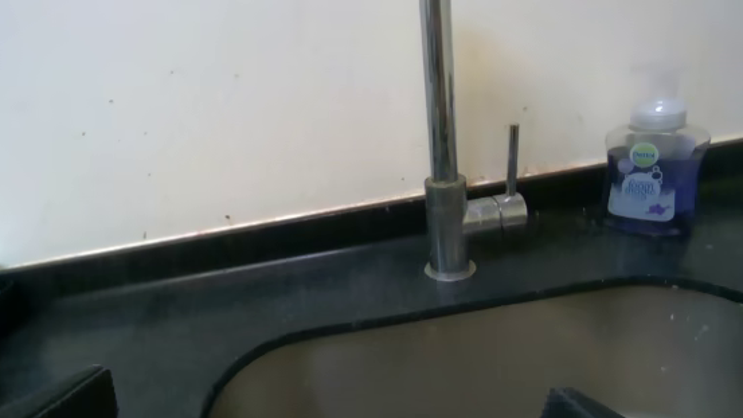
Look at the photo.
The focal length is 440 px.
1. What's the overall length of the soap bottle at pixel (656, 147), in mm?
125
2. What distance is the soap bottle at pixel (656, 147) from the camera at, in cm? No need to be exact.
39
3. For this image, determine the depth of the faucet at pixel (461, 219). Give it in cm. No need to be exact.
39
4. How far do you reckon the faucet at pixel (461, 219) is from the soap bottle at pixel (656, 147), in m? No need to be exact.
0.19
